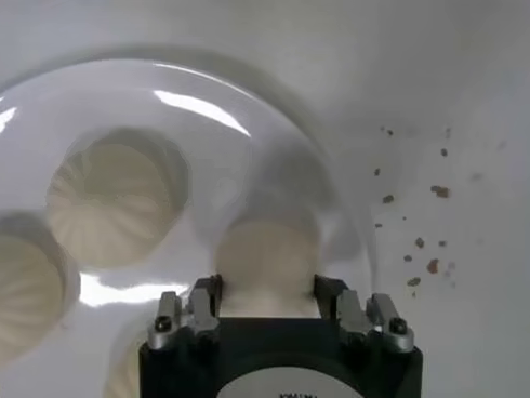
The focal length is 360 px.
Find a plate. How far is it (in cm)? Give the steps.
Pixel: (249, 172)
Edges: (42, 74), (140, 332)
Span in the image = √((140 − 42)² + (332 − 74)²) = 276 px
True span ≈ 18.4 cm
Depth = focal length × true span ÷ span in the image = 360 × 18.4 ÷ 276 = 24.0 cm
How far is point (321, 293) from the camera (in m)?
0.217
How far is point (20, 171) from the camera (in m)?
0.238
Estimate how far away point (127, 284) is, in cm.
24.9
